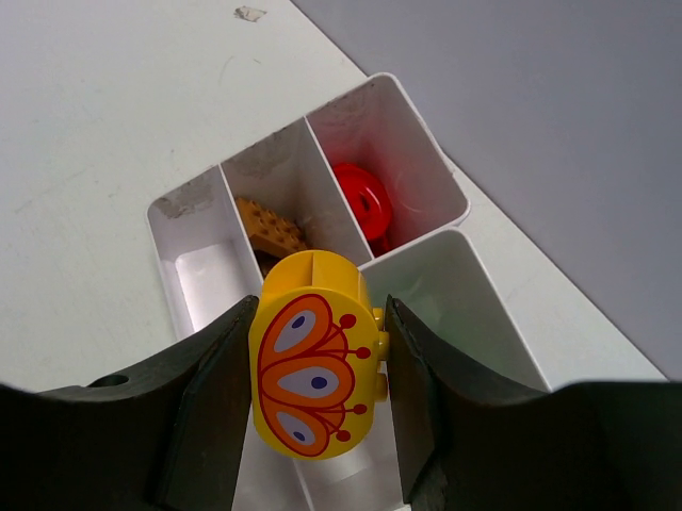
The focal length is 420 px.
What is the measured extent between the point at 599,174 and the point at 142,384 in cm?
30.2

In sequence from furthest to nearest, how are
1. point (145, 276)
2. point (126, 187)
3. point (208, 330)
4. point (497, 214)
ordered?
point (497, 214) → point (126, 187) → point (145, 276) → point (208, 330)

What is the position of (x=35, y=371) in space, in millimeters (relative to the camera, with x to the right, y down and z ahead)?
(-191, 68, 258)

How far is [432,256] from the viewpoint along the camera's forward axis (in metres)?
0.20

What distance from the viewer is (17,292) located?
27.6cm

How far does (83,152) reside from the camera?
328mm

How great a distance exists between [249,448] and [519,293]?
231mm

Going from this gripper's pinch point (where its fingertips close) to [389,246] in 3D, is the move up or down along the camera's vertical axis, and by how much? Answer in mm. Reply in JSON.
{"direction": "up", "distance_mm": 27}

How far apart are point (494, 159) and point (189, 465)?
33.1 cm

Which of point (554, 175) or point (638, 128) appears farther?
point (554, 175)

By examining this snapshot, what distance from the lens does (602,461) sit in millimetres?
32

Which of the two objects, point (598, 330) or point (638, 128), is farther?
point (598, 330)

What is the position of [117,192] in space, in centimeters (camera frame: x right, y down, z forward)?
(-17.2, -5.4, 31.9)

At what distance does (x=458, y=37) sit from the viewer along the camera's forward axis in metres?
0.31

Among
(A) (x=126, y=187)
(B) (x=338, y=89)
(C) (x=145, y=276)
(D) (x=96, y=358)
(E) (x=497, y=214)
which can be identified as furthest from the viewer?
(B) (x=338, y=89)

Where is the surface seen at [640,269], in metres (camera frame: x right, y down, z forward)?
(0.211, 0.006, 0.290)

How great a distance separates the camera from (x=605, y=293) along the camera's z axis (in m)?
0.32

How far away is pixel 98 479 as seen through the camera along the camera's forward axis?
0.05m

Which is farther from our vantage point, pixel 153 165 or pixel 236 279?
pixel 153 165

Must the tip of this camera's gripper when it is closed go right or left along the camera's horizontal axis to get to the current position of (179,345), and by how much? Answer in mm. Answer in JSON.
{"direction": "left", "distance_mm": 32}

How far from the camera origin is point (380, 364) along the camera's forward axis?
0.13m

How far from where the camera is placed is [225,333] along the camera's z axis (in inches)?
4.22

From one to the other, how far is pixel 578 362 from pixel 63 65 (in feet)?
1.62

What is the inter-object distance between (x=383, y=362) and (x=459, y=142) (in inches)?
11.13

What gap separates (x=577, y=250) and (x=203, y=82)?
1.152ft

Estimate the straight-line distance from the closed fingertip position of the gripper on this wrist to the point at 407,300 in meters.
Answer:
0.10

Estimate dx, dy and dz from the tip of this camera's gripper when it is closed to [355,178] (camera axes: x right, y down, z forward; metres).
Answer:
(0.015, -0.069, 0.112)
